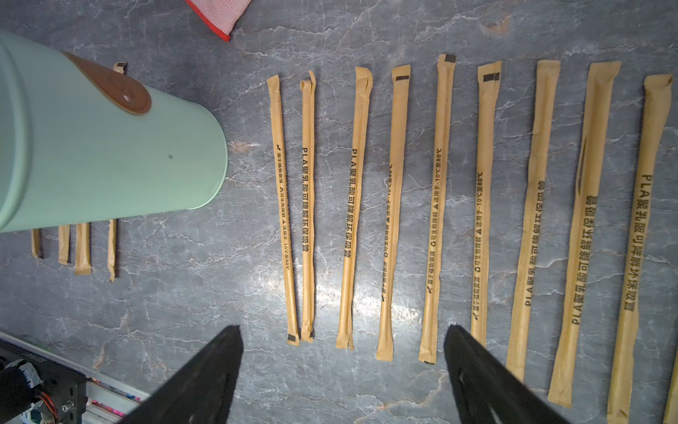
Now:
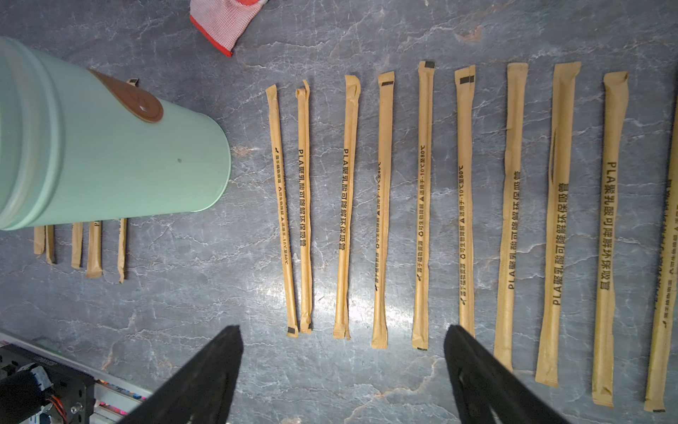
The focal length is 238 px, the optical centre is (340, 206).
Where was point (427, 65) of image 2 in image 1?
[447, 59]
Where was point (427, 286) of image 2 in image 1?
[437, 298]
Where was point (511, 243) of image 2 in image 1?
[531, 258]
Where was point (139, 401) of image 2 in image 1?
[132, 400]
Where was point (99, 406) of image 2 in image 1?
[91, 404]
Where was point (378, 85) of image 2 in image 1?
[391, 79]
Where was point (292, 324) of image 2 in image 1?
[293, 331]
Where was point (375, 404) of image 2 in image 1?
[377, 415]
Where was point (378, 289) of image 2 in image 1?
[384, 300]
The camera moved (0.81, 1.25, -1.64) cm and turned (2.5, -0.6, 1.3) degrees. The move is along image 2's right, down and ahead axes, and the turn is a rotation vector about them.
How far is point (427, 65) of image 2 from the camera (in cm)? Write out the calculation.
Match in image 1: (447, 59)
Lens distortion: small, but non-square pixels can throw off triangulation
Estimated depth: about 20.4 cm
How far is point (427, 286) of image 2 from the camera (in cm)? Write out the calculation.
Match in image 1: (437, 298)
Lens distortion: small
With the camera's turn undone = (437, 298) rotated by (-2.5, 0.6, -1.3) degrees = (444, 308)
Shift in y = 308 - 286 = 22 px
Pixels from centre = 308 - 206 = 102 px
Depth = (focal length * move down - pixels from centre * move ahead) / shift = (238 * 1.25 - 102 * (-1.64)) / 22 = (297.5 - (-167.28)) / 22 = 464.78 / 22 = 21.1 cm
